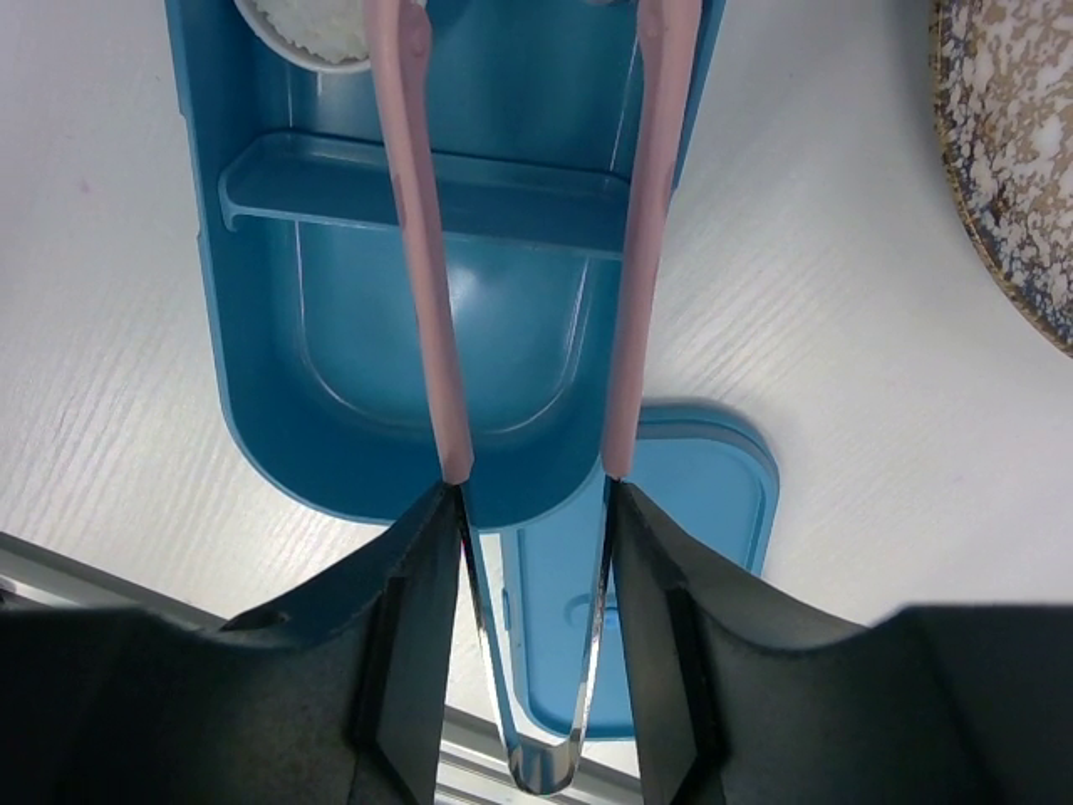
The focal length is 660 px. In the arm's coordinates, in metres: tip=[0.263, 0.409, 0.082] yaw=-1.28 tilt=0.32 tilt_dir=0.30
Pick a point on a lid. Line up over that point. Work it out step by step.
Lid: at (701, 462)
Going straight down, the gripper lands at: (538, 358)
Offset right in the image ≈ 0.055 m
Offset up in the image ≈ -0.038 m
Image right, in the arm's axes = (cos(yaw), sin(yaw)) = (cos(-1.28), sin(-1.28)) = (0.287, -0.958)
Image up, in the arm's axes = (-sin(yaw), cos(yaw)) = (0.958, 0.287)
Move = offset right × image right + offset up × image up = 0.055 × (0.287, -0.958) + (-0.038) × (0.958, 0.287) = (-0.021, -0.064) m
Goal = tip + move = (0.263, 0.409) + (-0.021, -0.064) = (0.242, 0.345) m
Distance to move = √((-0.021)² + (-0.064)²) = 0.067 m
Lined up before the move (within 0.02 m)? 0.067 ≥ 0.02, so no
